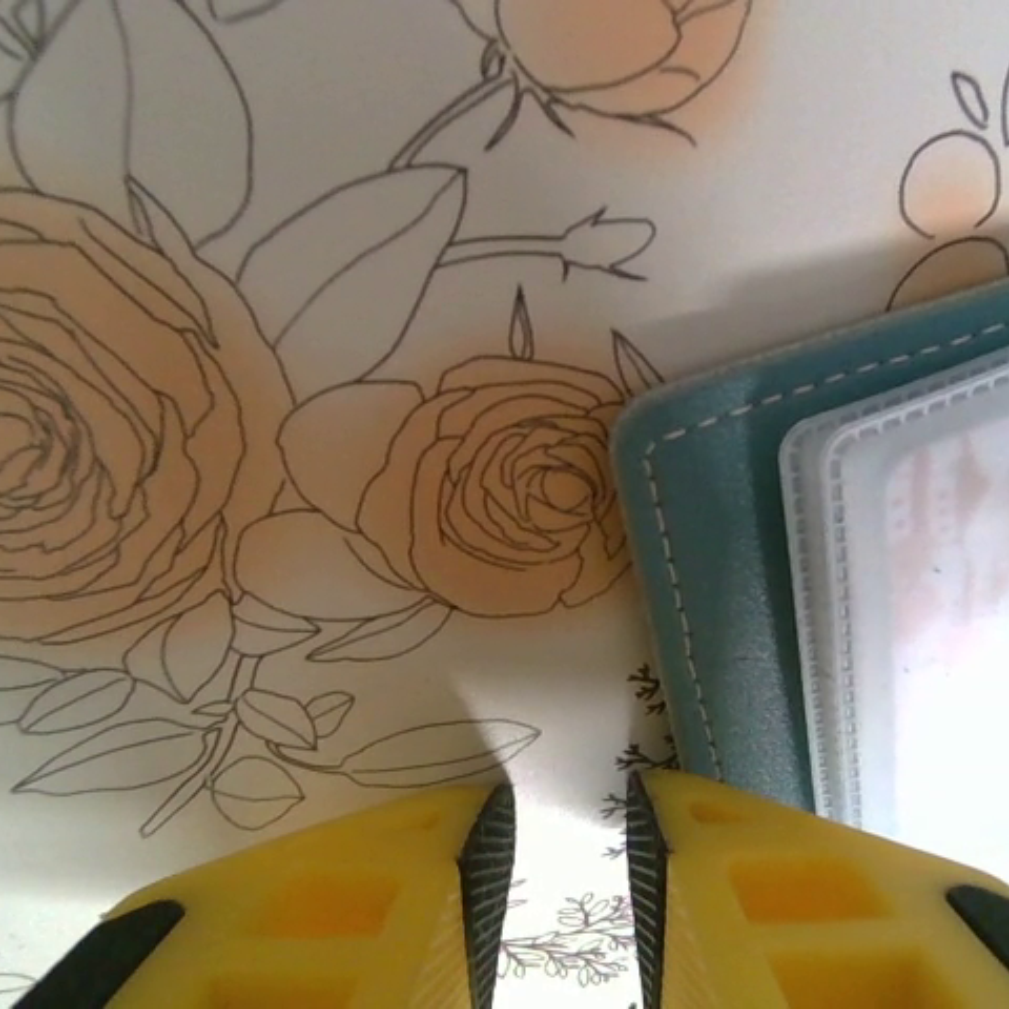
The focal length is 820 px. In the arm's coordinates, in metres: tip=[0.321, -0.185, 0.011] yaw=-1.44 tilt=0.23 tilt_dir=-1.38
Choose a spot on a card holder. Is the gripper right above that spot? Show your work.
Card holder: pixel (698, 442)
Spot straight below the gripper: (565, 805)
Error right in the picture ≈ 0.011 m
Error up in the picture ≈ 0.046 m
Picture right, in the arm's axes = (cos(yaw), sin(yaw)) = (cos(-1.44), sin(-1.44)) = (0.130, -0.991)
Picture up, in the arm's axes = (-sin(yaw), cos(yaw)) = (0.991, 0.130)
Move = error right * picture right + error up * picture up = 0.011 * (0.130, -0.991) + 0.046 * (0.991, 0.130) = (0.047, -0.005) m
Target = tip + move = (0.321, -0.185) + (0.047, -0.005) = (0.368, -0.190) m
Distance to move = sqrt(0.047^2 + (-0.005)^2) = 0.047 m
Lined up (within 0.02 m)? 0.047 >= 0.02, so no
